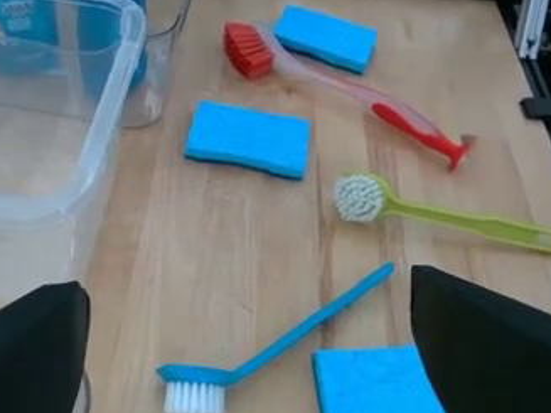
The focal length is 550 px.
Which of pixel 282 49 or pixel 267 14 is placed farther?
pixel 267 14

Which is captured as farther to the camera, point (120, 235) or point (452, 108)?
point (452, 108)

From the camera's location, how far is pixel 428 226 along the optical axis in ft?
1.555

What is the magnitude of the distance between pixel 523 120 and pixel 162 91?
1.180ft

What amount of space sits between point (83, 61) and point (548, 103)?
46.3 cm

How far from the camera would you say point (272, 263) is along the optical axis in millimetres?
421

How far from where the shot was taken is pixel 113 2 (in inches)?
13.49

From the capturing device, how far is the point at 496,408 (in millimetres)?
86

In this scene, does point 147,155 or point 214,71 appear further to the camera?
point 214,71

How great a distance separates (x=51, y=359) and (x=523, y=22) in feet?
2.297

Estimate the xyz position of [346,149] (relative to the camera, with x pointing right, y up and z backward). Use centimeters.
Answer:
(6.2, 5.2, -51.1)

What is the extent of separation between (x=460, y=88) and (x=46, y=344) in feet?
1.910

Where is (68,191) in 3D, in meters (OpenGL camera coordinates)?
(-0.098, 0.007, -0.248)

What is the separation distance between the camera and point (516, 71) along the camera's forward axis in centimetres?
63.3

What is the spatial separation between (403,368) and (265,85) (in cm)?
29.9

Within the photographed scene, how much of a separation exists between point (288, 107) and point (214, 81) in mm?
77

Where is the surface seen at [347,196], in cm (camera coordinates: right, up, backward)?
(5.4, 0.8, -44.0)

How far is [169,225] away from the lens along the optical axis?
42.4 cm

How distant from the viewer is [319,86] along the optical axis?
0.559m

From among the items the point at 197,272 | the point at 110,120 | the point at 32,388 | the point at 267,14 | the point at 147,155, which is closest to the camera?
the point at 32,388

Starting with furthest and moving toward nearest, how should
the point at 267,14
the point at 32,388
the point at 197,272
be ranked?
the point at 267,14, the point at 197,272, the point at 32,388

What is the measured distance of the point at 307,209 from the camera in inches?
18.08

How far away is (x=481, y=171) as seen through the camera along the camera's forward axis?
0.527m
